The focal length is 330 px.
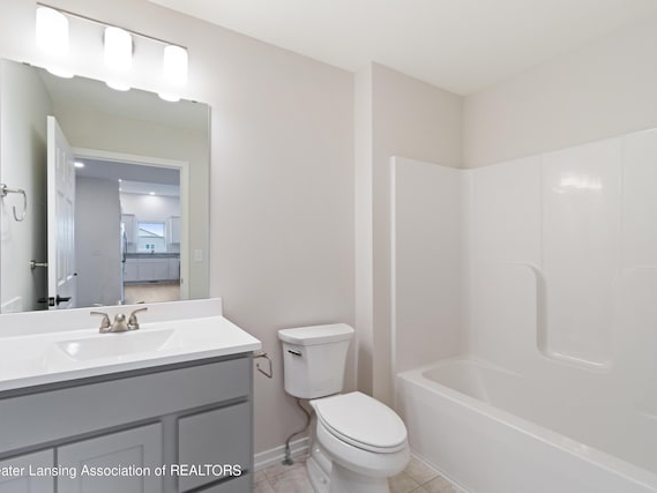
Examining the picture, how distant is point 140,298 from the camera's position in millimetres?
1559

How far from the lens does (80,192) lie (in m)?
1.47

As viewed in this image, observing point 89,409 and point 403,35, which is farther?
point 403,35

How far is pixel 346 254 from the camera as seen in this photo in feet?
7.37

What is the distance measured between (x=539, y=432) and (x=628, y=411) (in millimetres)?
662

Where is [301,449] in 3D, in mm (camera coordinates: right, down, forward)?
(-166, 1244, 2035)

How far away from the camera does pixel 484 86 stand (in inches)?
101

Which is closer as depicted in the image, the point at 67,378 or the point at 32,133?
the point at 67,378

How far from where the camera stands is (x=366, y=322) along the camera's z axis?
7.20ft

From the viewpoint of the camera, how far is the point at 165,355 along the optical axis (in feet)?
3.49

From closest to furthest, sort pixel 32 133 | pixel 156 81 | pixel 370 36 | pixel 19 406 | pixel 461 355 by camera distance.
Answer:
pixel 19 406
pixel 32 133
pixel 156 81
pixel 370 36
pixel 461 355

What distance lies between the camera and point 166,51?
5.20ft

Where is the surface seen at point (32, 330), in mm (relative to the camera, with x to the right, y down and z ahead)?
(-1202, 343, 1295)

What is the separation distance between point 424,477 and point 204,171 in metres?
2.04

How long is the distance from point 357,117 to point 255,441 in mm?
2106

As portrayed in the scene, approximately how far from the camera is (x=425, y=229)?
2.38 meters

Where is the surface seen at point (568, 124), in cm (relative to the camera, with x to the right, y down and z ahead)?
(149, -76, 215)

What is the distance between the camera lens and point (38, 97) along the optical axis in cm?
135

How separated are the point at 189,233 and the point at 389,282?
127cm

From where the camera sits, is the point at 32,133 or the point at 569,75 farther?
the point at 569,75

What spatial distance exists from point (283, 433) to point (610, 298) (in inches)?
78.7

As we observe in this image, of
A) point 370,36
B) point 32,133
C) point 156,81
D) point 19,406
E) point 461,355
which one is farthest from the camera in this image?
point 461,355

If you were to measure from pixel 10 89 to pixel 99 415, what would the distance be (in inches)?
52.3
